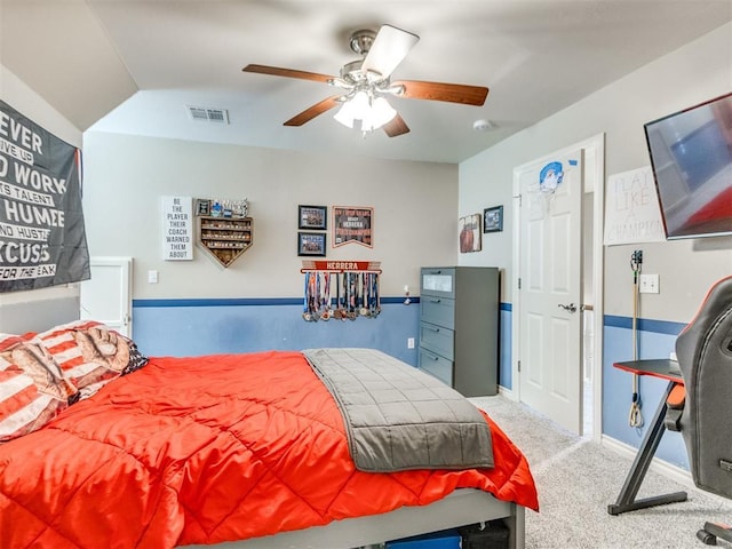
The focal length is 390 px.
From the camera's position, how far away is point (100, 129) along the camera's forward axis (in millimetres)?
3529

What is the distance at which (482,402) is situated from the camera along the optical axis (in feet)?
11.6

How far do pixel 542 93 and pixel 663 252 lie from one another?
133 centimetres

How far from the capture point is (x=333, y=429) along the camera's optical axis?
4.52ft

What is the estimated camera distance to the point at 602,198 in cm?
267

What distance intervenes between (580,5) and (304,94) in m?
1.72

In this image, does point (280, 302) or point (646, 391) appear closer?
point (646, 391)

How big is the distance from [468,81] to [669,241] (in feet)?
5.14

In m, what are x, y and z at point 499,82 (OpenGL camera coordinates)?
(0.89, 1.28, -2.59)

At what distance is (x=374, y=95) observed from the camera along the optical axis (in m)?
2.13

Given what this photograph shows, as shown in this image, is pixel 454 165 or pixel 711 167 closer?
pixel 711 167

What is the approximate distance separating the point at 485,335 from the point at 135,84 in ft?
11.3

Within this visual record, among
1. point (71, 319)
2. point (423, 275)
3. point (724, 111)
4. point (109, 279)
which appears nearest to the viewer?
point (724, 111)

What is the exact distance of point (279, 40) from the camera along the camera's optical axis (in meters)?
2.13

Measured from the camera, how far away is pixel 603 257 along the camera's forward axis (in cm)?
266

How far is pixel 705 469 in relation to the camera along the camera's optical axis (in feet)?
4.00

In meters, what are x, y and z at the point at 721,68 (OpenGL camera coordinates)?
(1.85, 1.08, -2.02)

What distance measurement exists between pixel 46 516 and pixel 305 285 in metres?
3.08

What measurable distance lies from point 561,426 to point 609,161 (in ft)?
6.42

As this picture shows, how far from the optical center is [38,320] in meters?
2.05

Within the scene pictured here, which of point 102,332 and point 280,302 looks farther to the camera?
point 280,302

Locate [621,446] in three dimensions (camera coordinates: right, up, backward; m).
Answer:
(1.66, -1.12, -2.52)

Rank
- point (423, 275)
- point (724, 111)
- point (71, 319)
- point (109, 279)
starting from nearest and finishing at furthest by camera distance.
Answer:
1. point (724, 111)
2. point (71, 319)
3. point (109, 279)
4. point (423, 275)
